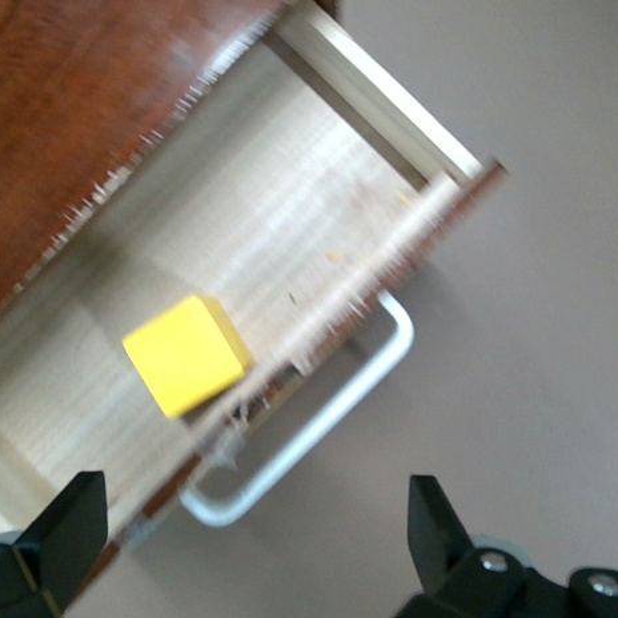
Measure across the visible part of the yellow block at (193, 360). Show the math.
Real size ≈ 5.1 cm
Opposite edges: (164, 313), (215, 395)
Apparent size = √((215 − 164)² + (395 − 313)²) = 97 px
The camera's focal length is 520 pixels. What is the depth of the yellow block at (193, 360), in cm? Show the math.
Distance from the camera = focal length × real size ÷ apparent size = 520 × 5.1 ÷ 97 = 27.3 cm
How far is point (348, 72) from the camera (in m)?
0.29
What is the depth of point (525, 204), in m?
0.43
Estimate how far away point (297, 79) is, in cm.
32.1
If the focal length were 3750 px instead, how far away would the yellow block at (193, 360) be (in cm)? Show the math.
Distance from the camera = focal length × real size ÷ apparent size = 3750 × 5.1 ÷ 97 = 197.2 cm
